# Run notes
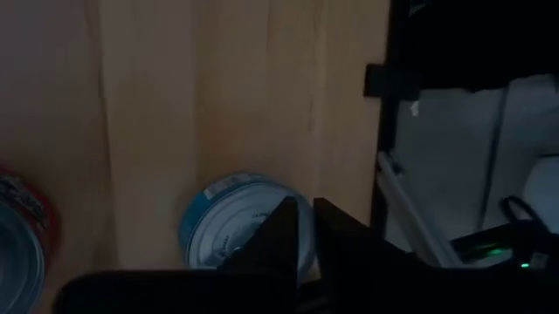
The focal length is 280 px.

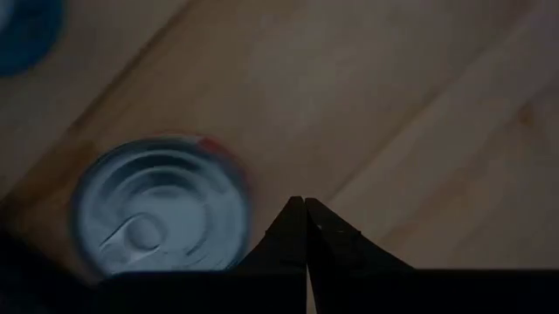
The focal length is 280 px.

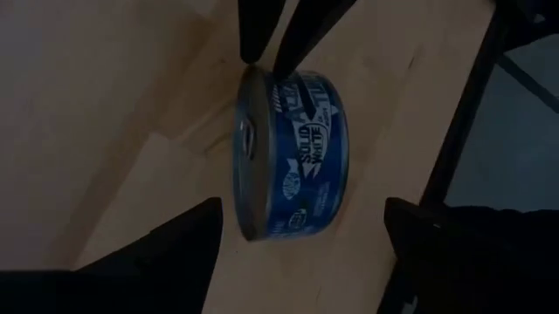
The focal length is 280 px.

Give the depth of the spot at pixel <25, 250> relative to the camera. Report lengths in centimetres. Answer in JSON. {"value_cm": 14.7}
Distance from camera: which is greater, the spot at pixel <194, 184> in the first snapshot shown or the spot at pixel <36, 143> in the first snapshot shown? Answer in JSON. {"value": "spot at pixel <194, 184> in the first snapshot shown"}
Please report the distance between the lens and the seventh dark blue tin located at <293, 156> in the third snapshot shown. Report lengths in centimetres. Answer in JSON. {"value_cm": 10.0}
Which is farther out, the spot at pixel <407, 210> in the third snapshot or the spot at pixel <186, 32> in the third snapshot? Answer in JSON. {"value": "spot at pixel <186, 32> in the third snapshot"}
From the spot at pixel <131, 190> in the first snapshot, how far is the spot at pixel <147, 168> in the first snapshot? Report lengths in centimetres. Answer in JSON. {"value_cm": 1.5}
